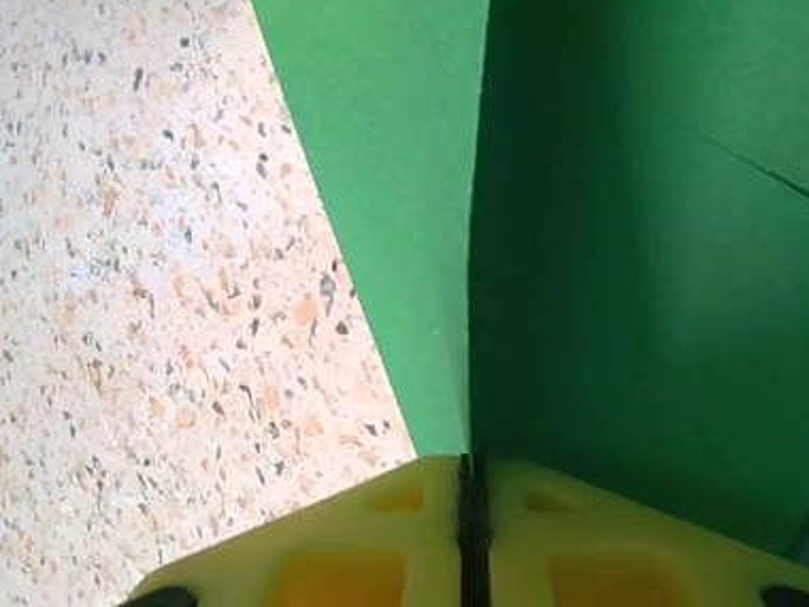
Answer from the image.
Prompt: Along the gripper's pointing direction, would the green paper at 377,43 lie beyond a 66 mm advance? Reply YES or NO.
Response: NO.

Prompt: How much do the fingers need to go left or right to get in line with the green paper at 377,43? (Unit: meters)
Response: My estimate is 0.012 m left.

